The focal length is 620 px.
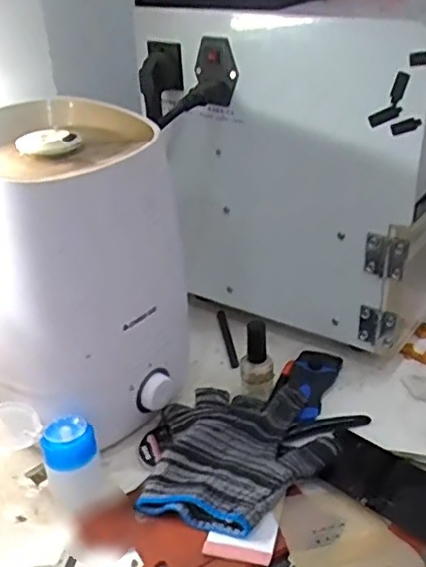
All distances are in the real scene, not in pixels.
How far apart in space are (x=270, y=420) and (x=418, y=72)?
1.002ft

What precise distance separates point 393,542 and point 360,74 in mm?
364

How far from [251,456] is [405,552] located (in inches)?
5.67

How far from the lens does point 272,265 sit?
650 mm

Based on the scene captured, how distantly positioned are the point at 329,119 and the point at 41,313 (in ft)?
0.951

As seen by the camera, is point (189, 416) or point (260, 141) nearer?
point (189, 416)

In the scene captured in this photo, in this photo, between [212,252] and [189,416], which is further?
[212,252]

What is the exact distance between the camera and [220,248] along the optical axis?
2.231 feet

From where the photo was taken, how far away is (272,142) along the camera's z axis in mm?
587

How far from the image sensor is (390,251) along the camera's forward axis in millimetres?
559

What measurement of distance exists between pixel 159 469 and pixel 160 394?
7.2 cm

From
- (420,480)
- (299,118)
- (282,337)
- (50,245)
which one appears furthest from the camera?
(282,337)

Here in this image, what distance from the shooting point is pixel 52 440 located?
0.471 m

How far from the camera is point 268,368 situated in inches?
23.17

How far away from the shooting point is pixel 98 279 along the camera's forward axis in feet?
1.521

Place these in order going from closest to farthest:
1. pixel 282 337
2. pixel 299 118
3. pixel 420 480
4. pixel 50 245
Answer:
pixel 50 245
pixel 420 480
pixel 299 118
pixel 282 337

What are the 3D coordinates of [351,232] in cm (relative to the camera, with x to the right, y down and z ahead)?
(12.9, -4.7, 57.6)

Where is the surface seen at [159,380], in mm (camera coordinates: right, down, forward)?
(-47, 85, 540)

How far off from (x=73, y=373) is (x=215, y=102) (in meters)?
0.292

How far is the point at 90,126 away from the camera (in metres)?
0.528

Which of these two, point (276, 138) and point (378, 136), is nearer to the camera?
point (378, 136)

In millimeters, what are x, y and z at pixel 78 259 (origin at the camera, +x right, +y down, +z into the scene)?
(-96, -17, 448)

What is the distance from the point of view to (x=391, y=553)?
41.8 cm
